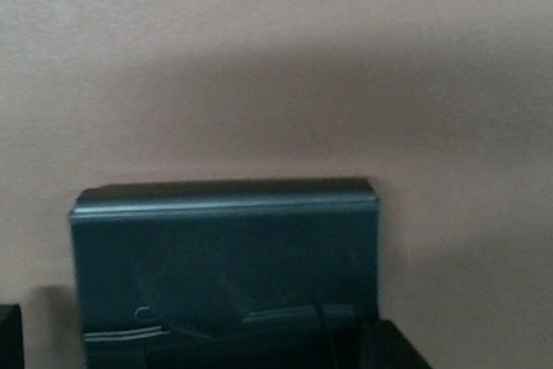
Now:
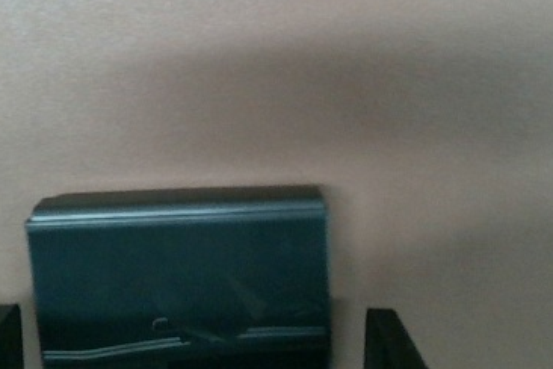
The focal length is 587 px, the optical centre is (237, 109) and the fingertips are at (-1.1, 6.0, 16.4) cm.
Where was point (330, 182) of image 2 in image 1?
[377, 175]
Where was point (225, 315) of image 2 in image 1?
[268, 309]
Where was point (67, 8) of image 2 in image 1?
out of view
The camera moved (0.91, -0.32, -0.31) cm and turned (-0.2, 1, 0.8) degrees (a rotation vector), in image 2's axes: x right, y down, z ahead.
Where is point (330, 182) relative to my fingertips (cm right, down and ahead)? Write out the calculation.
Match in image 1: (377, 175)
Lens distortion: small
Corrected for the turn = (377, 175) rotated by (0.2, -1, -0.8) degrees = (367, 171)
Shift in x = 367 − 330 = 37 px
Pixels from centre = 367 − 237 = 130 px
Depth = (focal length × move right − pixels from centre × move ahead) ÷ shift = (587 × 0.91 − 130 × (-0.31)) ÷ 37 = (534.17 − (-40.3)) ÷ 37 = 574.47 ÷ 37 = 15.5 cm
Right of the camera = (x − centre x) × depth ÷ focal length = (330 − 237) × 15.5 ÷ 587 = 2.5 cm
Down from the camera = (y − centre y) × depth ÷ focal length = (182 − 109) × 15.5 ÷ 587 = 1.9 cm
From the fingertips = (right, down, depth) − fingertips = (2.5, 1.9, 15.5) − (-1.1, 6.0, 16.4) = (3.6, -4.1, -0.9) cm
Is that point where the fingertips would close? no
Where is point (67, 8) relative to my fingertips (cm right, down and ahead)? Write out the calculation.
Match in image 1: out of view, so can't triangulate
Depth ≈ 14.7 cm
Right of the camera = (x − centre x) × depth ÷ focal length = (67 − 237) × 14.7 ÷ 587 = -4.3 cm
Down from the camera = (y − centre y) × depth ÷ focal length = (8 − 109) × 14.7 ÷ 587 = -2.5 cm
From the fingertips = (right, down, depth) − fingertips = (-4.3, -2.5, 14.7) − (-1.1, 6.0, 16.4) = (-3.2, -8.5, -1.7) cm
Is that point where the fingertips would close? no
